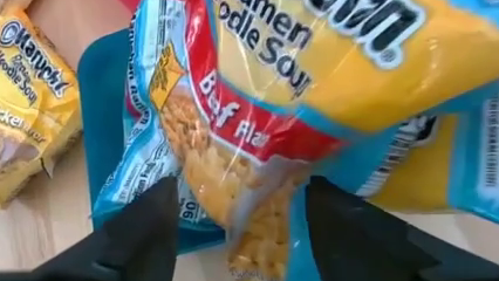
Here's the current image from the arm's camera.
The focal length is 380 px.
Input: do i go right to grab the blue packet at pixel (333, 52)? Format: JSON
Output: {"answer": true}
